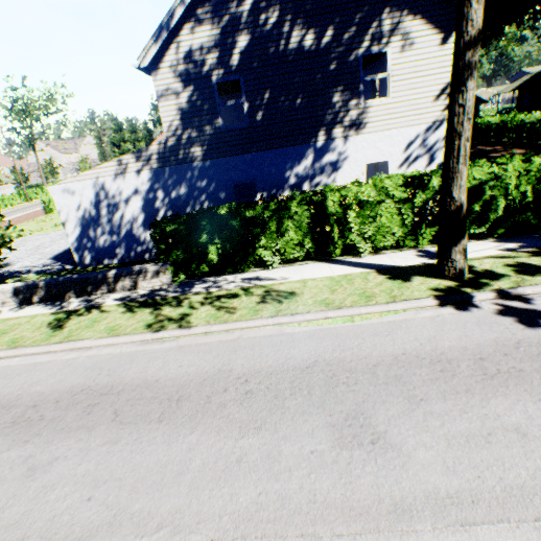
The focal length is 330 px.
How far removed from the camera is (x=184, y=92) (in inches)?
456

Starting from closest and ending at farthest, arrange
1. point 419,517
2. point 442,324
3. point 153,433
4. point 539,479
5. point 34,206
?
point 419,517 → point 539,479 → point 153,433 → point 442,324 → point 34,206

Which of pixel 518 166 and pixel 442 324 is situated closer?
pixel 442 324

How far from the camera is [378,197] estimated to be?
391 inches

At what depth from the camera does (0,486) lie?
4.49 metres

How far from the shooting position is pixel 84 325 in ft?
28.2

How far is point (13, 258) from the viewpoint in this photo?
1732 centimetres

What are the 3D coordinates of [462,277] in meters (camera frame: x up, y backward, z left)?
(-0.16, -8.34, -4.55)

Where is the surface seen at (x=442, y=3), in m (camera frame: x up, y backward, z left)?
(8.48, -11.04, -5.42)

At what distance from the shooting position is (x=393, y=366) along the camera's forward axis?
594cm

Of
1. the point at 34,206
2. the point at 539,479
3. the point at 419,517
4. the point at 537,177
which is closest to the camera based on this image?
the point at 419,517

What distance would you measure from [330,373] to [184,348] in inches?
126

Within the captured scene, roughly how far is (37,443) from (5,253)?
18.6m

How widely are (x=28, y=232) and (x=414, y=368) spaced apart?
94.4ft

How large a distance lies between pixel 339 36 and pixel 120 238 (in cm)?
1087

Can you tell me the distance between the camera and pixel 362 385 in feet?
18.3

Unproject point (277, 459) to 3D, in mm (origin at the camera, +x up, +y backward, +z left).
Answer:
(-2520, -4481, -77)

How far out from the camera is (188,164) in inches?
491

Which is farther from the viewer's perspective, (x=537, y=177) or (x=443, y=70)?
(x=443, y=70)

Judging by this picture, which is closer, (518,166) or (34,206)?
(518,166)

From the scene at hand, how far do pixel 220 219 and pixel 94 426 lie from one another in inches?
256

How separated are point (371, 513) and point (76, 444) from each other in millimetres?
4340

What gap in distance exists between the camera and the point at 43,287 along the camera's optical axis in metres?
10.3
